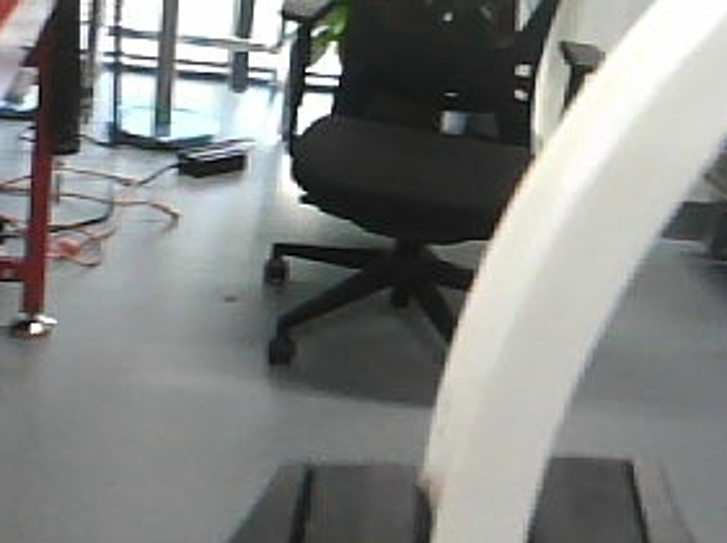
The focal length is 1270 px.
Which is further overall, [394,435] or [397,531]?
[394,435]

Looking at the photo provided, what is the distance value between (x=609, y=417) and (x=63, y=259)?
1179 millimetres

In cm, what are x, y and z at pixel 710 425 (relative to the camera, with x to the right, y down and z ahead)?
(65.1, 28.8, 240.9)

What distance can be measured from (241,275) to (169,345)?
14.16 inches

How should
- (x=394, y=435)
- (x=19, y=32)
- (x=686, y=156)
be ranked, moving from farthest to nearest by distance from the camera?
(x=394, y=435) > (x=19, y=32) > (x=686, y=156)

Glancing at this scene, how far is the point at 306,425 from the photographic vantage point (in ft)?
7.332

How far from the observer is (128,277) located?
2.702 metres

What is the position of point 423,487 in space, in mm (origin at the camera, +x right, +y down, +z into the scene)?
(4, 16, 96)

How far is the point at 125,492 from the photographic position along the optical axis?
2.010m

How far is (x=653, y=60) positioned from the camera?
85mm

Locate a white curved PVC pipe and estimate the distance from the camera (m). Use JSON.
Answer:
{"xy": [681, 58], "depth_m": 0.083}

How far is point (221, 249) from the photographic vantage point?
2882 mm

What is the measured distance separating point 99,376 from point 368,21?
86.9 centimetres

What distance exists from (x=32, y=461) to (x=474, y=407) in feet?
6.751

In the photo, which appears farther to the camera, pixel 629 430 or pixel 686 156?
pixel 629 430

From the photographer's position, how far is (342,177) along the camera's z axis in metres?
2.261

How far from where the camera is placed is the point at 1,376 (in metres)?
2.290

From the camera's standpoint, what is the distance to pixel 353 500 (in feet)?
0.324
